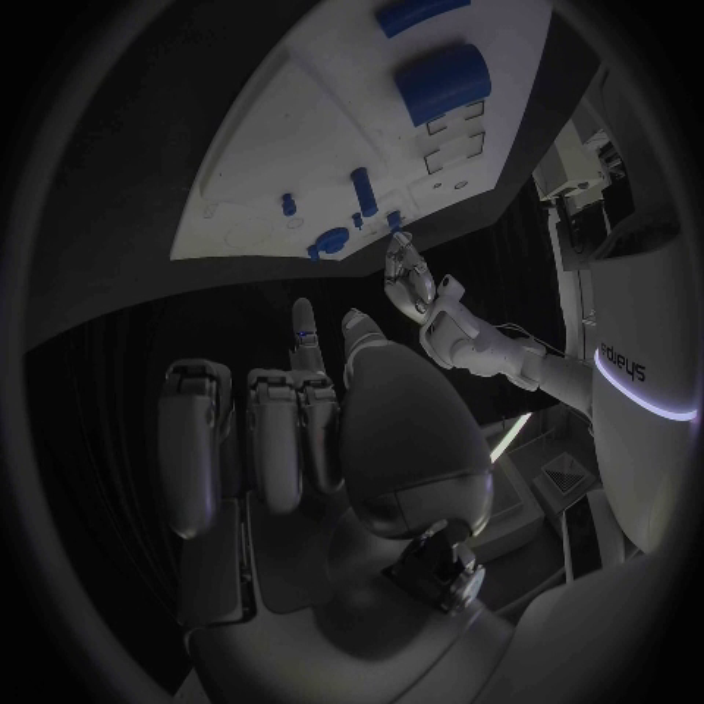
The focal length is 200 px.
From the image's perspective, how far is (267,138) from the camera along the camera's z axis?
107 millimetres

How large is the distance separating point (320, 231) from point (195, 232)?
0.204 meters

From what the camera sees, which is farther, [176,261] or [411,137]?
[176,261]

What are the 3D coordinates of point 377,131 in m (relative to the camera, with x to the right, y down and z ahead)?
(0.030, -0.169, 0.144)

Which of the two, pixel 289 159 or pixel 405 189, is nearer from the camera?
pixel 289 159

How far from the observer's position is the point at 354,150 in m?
0.150

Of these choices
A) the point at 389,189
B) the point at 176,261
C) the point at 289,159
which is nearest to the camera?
the point at 289,159

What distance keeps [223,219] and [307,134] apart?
13.0 cm

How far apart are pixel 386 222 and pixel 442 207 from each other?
0.444ft

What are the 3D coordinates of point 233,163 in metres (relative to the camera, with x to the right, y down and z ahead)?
(-0.086, -0.116, 0.112)

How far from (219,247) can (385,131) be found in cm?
23.6

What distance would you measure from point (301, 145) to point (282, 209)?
3.20 inches

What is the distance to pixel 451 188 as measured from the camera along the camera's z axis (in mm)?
278

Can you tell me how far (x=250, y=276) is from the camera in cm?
38.1

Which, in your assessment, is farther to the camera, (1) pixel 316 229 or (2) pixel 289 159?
(1) pixel 316 229

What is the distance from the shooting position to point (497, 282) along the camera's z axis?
123.7cm

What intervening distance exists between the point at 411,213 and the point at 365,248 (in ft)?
0.560

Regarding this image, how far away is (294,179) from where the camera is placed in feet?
0.526

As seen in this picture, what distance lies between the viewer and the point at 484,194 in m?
0.331

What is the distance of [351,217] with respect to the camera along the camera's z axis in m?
0.310

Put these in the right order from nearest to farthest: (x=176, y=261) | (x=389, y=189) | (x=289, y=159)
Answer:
(x=289, y=159) → (x=176, y=261) → (x=389, y=189)

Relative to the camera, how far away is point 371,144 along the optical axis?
0.151 m

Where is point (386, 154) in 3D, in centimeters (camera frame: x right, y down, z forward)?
(4.6, -17.8, 18.0)
